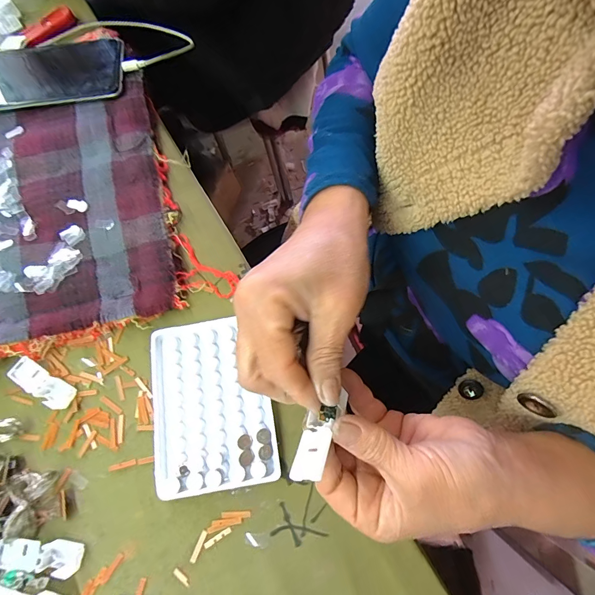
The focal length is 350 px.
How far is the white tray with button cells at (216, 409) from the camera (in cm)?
28.1
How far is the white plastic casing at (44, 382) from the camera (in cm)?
28.9
